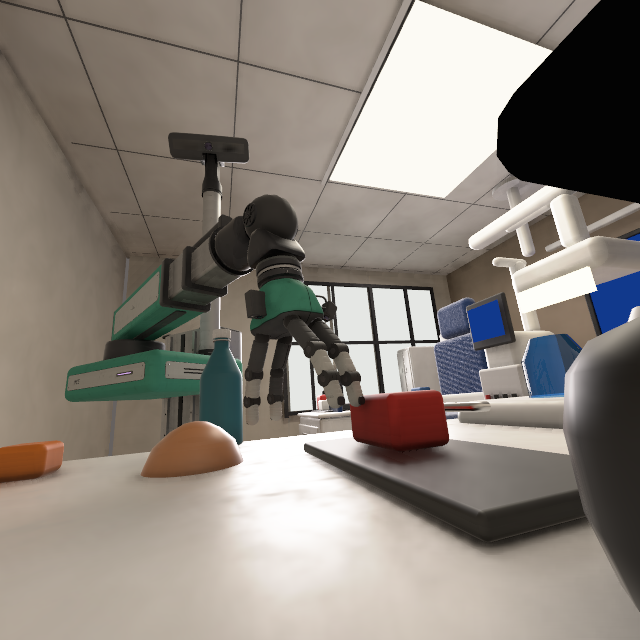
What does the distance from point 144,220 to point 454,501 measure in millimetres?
3934

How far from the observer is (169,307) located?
0.600 meters

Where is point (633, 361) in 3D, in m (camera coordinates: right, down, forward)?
(0.063, 0.008, 0.062)

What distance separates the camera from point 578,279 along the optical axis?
5.378 feet

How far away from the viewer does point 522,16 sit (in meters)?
1.765

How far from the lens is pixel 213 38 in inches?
69.25

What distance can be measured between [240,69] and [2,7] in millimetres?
1158

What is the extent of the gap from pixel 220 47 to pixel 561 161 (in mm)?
2443

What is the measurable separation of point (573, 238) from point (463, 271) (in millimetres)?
3291

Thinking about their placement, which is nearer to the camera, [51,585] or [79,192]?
[51,585]

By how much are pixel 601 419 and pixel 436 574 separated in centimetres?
8.4

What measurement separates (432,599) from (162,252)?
458.6 cm

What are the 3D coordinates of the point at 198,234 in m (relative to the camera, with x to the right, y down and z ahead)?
(-1.446, -1.017, 3.710)

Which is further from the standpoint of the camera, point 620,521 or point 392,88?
point 392,88

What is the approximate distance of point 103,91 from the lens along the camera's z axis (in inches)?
78.77

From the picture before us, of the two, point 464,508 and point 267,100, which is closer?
point 464,508

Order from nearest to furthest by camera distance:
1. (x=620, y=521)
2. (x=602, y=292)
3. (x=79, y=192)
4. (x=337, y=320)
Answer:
(x=620, y=521), (x=79, y=192), (x=602, y=292), (x=337, y=320)

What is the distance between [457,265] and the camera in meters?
5.204

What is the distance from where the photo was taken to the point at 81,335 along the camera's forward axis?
2.792m

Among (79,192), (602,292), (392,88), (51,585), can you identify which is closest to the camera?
(51,585)

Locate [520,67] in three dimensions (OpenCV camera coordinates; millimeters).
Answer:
(1303, -1641, 2026)

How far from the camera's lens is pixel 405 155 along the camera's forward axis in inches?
106.24

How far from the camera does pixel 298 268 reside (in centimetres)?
39.6
